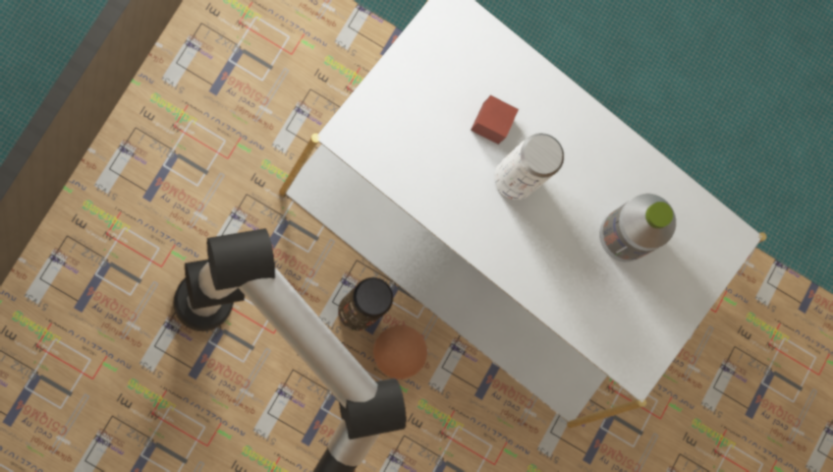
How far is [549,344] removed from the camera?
8.348ft

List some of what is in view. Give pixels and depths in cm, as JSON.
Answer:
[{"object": "bottle", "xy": [638, 227], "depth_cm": 215.7}, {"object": "ball", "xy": [400, 351], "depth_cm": 243.4}]

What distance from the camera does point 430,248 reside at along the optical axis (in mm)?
2536

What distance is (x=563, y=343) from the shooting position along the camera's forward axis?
8.362ft

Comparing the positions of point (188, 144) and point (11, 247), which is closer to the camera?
point (11, 247)

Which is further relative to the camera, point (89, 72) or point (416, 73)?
point (416, 73)

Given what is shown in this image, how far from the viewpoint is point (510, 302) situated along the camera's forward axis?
2.545 metres

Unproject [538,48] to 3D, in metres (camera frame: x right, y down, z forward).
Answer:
(0.223, -0.341, 3.369)

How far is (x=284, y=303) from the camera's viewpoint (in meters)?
2.027

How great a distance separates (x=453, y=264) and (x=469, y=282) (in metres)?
0.034

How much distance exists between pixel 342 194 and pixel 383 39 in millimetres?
231

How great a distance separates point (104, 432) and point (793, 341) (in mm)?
971

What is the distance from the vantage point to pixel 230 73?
2.531m

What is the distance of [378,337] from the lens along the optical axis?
2460mm

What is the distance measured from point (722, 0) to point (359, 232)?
48.16 inches

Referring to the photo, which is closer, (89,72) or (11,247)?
(89,72)

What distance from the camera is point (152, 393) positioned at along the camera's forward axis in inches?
95.70

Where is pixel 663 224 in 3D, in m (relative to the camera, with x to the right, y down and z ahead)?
(0.286, -0.013, 2.135)
